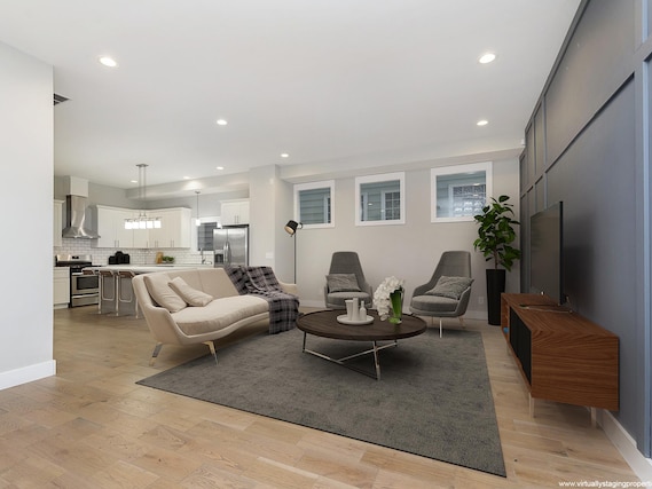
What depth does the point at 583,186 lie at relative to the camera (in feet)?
7.98

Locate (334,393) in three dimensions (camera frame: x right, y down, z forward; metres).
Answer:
(0.05, 1.13, 2.53)

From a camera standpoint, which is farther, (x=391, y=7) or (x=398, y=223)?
(x=398, y=223)

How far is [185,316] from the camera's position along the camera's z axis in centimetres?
322

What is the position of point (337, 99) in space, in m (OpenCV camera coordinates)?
(0.12, -1.64, 3.76)

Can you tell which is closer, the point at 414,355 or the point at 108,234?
the point at 414,355

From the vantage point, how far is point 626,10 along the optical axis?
1.81m

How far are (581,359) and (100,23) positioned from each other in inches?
154

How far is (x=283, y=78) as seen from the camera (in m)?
3.29

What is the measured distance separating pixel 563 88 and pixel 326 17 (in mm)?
2082

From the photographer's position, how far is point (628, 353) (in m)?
1.78

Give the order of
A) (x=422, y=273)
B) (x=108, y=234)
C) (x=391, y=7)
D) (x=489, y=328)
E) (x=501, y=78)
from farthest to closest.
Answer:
1. (x=108, y=234)
2. (x=422, y=273)
3. (x=489, y=328)
4. (x=501, y=78)
5. (x=391, y=7)

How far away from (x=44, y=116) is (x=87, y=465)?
290 cm

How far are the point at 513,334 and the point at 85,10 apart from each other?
13.6 feet

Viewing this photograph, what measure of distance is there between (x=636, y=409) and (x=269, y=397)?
209 cm

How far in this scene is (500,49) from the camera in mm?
2918

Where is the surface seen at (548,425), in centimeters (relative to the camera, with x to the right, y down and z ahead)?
(137, 112, 213)

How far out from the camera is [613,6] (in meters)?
1.95

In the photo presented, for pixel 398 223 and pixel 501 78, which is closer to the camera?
pixel 501 78

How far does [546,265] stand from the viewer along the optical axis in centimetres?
276

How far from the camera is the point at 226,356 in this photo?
3.41 m

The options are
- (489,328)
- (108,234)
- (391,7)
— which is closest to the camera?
(391,7)

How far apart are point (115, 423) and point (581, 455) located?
2693 mm
